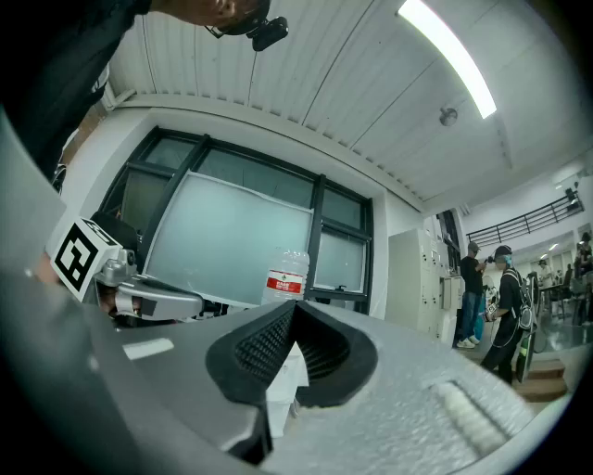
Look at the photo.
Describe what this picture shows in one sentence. A fisheye view over a gripper with black ribbed fingers shows a clear plastic bottle in front of a dark-framed window, with people standing in the room on the right.
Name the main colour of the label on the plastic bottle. Red and white
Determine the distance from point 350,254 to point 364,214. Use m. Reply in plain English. That's roughly 0.75 m.
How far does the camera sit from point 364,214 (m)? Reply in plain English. Around 2.09 m.
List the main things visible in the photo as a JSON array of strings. ["gripper with black ribbed fingers", "plastic bottle", "black-and-white square marker", "window", "ceiling light", "lockers", "people", "railing"]
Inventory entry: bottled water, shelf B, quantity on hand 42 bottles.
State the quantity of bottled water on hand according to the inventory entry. The inventory entry lists 42 bottles on hand.
